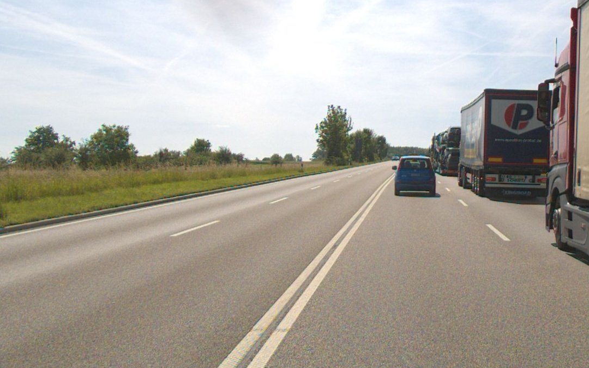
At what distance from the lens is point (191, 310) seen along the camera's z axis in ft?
29.8

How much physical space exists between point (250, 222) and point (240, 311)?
1189cm

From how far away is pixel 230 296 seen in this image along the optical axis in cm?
980

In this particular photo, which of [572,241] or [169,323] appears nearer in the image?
[169,323]

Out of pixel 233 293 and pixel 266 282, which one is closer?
pixel 233 293

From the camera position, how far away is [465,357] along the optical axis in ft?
22.4

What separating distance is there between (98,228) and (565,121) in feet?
33.3

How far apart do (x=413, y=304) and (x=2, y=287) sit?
16.0ft

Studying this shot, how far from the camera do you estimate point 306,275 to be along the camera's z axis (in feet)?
37.8

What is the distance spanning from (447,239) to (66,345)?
1032 cm

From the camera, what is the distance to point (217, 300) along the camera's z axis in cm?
969

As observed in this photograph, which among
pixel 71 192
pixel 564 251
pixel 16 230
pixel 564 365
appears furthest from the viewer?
pixel 71 192

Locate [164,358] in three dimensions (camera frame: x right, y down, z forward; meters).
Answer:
(-1.00, 1.28, 7.02)

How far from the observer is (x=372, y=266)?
12377 millimetres

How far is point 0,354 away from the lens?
7166mm

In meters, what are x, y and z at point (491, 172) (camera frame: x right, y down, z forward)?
(7.71, -0.41, 34.07)

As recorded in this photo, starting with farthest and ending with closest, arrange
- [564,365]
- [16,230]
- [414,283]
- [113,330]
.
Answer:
[16,230] > [414,283] > [113,330] > [564,365]

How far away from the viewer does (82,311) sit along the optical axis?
29.6ft

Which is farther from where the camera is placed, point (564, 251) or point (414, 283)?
point (564, 251)

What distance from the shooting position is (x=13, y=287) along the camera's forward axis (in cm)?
1069

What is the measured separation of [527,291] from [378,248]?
16.2ft

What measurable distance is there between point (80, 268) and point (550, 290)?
6.29 m

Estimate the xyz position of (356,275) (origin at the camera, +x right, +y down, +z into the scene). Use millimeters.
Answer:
(816, 1129, 11500)
